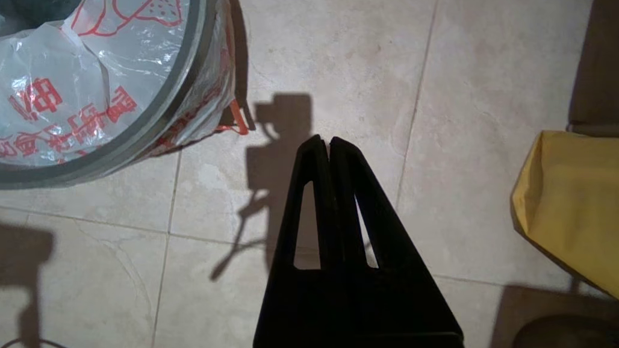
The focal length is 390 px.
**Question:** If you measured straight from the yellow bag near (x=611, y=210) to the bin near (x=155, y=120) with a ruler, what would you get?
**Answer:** 0.456 meters

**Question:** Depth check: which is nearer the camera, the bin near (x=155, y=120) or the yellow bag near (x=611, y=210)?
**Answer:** the bin

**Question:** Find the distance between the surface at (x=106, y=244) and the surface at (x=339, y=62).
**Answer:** 0.402 meters

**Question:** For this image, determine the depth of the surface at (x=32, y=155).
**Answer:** 0.246 meters

